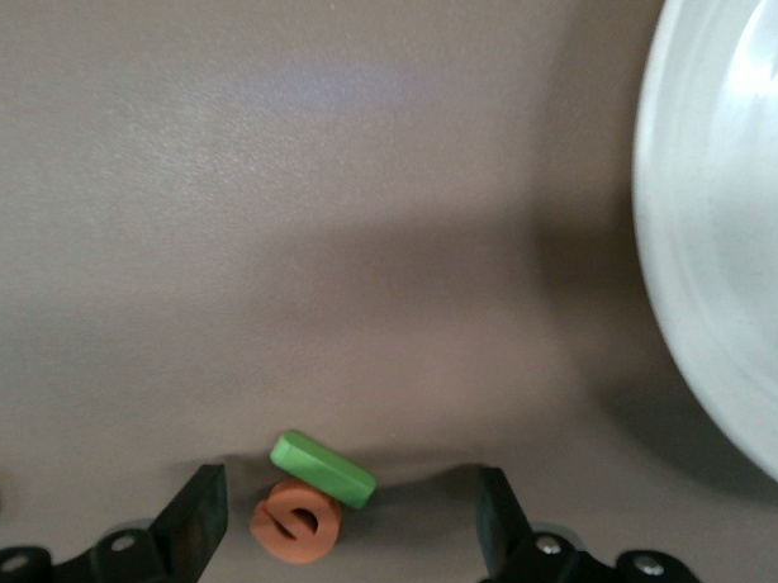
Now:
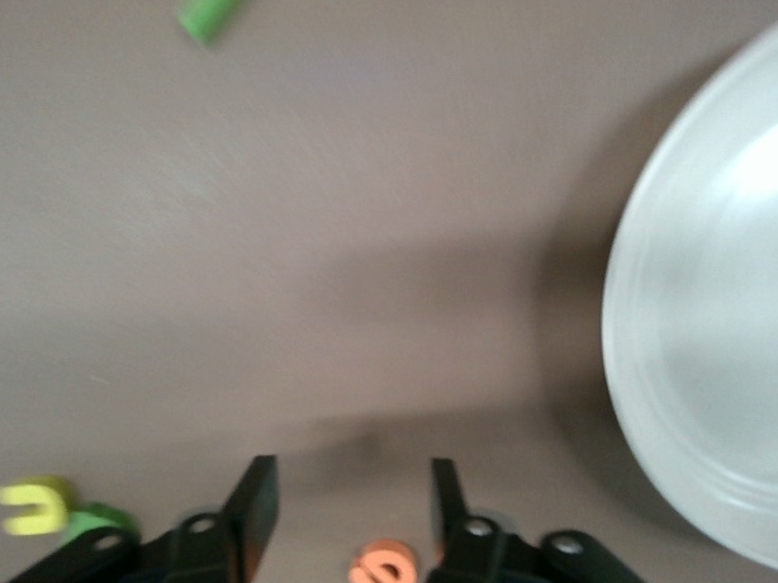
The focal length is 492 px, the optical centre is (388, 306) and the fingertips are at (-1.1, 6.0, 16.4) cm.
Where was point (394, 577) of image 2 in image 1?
[311, 527]
